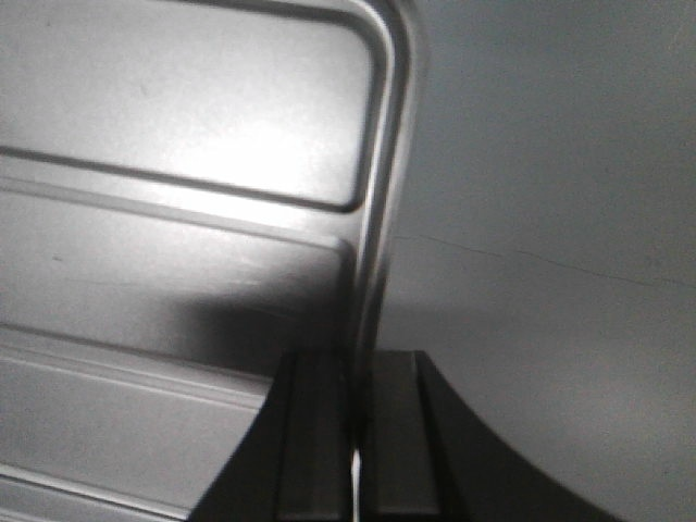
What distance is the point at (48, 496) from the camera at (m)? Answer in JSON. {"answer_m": 0.147}
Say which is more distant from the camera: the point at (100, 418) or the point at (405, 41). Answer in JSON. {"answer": "point at (100, 418)"}
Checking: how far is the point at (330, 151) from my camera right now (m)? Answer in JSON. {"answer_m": 0.111}
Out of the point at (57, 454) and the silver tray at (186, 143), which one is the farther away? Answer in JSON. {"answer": "point at (57, 454)"}
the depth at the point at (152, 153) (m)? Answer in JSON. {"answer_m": 0.116}
